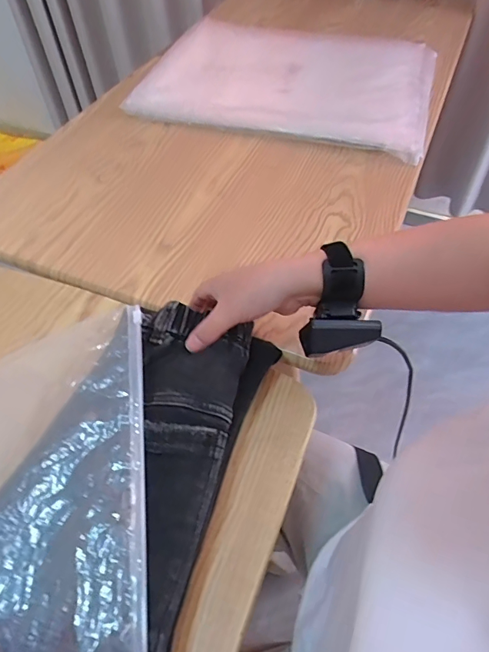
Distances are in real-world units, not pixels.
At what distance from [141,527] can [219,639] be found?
107 mm

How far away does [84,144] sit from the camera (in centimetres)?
71.1

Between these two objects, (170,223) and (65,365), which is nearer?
(65,365)

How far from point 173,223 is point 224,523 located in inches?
14.67

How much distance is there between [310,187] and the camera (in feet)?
2.166

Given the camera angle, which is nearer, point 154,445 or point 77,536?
point 77,536

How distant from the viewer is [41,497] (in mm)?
336

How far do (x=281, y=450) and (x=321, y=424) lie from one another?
2.960 feet

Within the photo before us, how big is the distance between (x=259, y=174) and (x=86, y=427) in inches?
18.68

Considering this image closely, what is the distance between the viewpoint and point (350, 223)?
603mm

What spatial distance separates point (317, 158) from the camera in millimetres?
685

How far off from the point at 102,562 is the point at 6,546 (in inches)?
2.96

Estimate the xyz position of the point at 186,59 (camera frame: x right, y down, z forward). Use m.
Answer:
(-0.113, -0.519, 0.850)

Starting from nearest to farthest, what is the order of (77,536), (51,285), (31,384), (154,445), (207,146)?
(77,536)
(154,445)
(31,384)
(51,285)
(207,146)

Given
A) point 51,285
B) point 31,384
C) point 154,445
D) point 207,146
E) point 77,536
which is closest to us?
point 77,536

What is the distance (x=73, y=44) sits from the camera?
4.802ft

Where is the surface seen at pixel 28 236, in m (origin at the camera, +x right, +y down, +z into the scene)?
(-0.290, -0.120, 0.584)

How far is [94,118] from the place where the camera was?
2.478ft

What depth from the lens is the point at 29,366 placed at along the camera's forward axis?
456mm

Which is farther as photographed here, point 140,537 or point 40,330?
point 40,330

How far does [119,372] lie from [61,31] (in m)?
1.534

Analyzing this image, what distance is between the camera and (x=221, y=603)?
1.140 feet

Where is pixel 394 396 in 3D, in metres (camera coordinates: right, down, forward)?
(0.420, 0.198, 1.226)
